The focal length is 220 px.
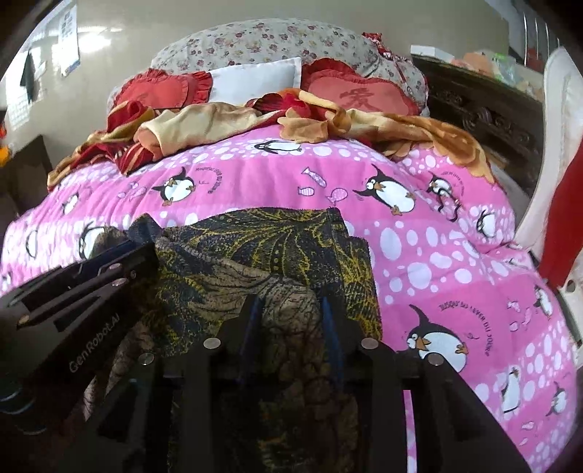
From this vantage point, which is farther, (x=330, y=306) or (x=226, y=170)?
(x=226, y=170)

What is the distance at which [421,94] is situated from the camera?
25.33 inches

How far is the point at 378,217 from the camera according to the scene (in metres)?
0.166

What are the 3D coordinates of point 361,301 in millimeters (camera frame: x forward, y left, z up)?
(117, -38, -32)

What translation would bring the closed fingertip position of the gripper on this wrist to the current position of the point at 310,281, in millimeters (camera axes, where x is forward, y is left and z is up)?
(-9, -8, 16)

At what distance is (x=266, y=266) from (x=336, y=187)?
10.0 centimetres

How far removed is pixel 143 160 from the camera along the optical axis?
0.222 meters

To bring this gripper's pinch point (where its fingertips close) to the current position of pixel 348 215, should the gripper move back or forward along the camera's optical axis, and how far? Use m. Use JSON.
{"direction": "forward", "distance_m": 0.039}

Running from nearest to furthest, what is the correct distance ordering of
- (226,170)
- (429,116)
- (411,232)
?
(411,232)
(226,170)
(429,116)

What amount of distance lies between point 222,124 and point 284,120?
0.084 meters

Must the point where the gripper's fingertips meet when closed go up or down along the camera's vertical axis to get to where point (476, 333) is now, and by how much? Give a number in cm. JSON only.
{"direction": "down", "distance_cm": 2.2}

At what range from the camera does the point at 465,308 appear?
11.4 cm

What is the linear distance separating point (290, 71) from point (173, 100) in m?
0.360

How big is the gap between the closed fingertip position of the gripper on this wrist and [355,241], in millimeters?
57

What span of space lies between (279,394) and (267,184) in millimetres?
148

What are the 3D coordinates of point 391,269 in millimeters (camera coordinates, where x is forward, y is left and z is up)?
(151, -72, -18)

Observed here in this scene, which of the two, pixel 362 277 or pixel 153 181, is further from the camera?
pixel 153 181

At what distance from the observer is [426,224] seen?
0.159 metres

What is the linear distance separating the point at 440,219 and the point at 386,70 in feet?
2.654

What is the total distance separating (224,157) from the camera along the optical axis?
0.203m

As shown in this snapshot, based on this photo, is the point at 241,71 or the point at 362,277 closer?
the point at 362,277

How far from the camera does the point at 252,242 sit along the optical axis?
12.8 centimetres

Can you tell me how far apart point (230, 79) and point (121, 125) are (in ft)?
1.380

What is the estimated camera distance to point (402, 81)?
61.8 centimetres

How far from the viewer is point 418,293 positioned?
137 millimetres

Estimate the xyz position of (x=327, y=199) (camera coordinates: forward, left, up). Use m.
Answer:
(0.176, -0.028, 0.036)

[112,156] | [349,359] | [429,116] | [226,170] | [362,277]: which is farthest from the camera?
[429,116]
